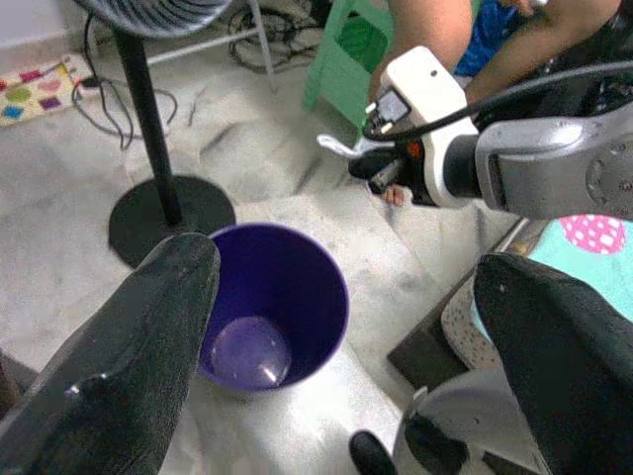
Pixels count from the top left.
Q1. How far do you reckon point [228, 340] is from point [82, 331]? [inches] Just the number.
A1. 31.4

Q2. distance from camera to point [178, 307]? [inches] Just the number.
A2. 2.9

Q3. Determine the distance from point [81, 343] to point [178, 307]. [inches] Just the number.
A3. 0.7

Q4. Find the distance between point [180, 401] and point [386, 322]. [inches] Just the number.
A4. 34.9

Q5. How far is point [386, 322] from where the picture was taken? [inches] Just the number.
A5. 36.8

